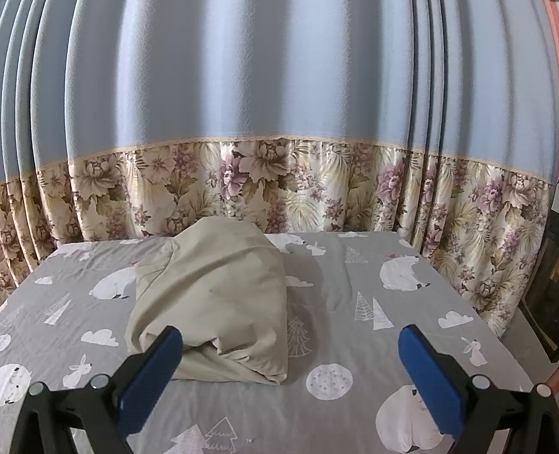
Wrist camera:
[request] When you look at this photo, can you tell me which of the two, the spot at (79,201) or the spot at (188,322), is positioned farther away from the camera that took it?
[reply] the spot at (79,201)
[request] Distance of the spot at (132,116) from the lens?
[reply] 55.2 cm
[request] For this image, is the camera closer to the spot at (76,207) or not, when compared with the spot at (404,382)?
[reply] no
